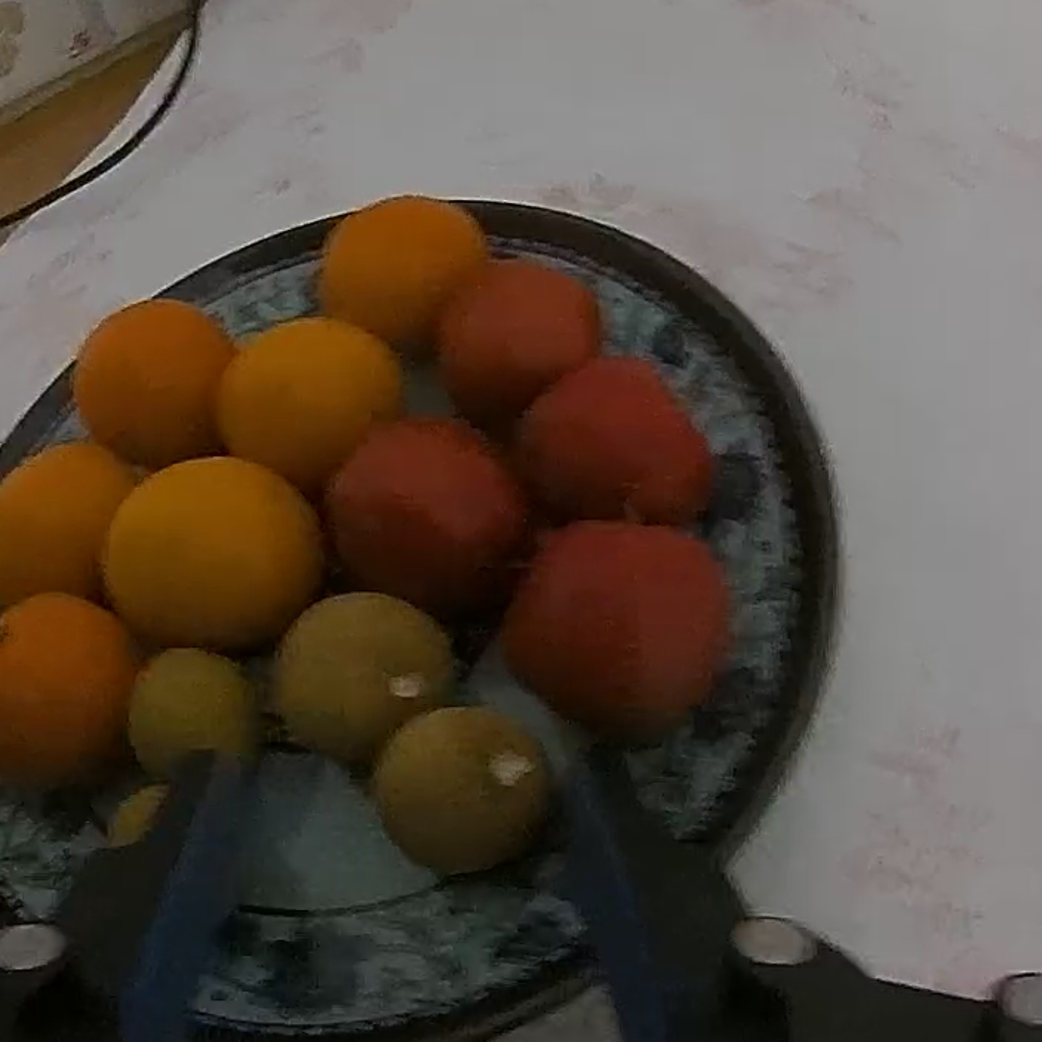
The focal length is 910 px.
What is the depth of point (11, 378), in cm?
24.7
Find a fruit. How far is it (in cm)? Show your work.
Pixel: (209, 549)
Edge pixels: (204, 646), (222, 457)
Size in the image = sqrt((222 - 204)^2 + (646 - 457)^2) = 190 px
Real size ≈ 3.2 cm
Depth = focal length * real size / size in the image = 910 * 3.2 / 190 = 15.3 cm
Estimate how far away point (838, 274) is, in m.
0.176
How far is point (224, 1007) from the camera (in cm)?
12.1
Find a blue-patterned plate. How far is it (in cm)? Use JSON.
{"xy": [349, 964], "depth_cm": 12.4}
